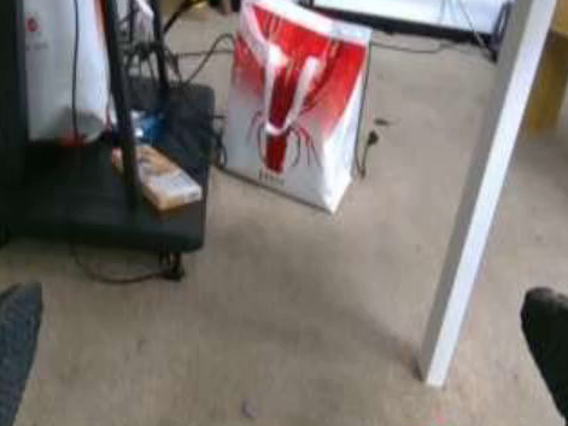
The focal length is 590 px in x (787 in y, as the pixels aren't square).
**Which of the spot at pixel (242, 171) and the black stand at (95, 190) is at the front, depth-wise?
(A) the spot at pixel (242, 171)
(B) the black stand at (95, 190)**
(B) the black stand at (95, 190)

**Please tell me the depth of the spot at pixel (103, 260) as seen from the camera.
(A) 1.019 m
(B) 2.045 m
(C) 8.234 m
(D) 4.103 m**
(A) 1.019 m

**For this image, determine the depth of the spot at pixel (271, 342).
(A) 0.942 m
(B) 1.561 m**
(A) 0.942 m

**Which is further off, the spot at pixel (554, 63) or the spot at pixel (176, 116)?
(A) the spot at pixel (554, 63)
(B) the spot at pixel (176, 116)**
(A) the spot at pixel (554, 63)

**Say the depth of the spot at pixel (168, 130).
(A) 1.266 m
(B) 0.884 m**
(A) 1.266 m

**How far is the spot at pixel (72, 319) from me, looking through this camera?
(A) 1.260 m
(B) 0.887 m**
(B) 0.887 m

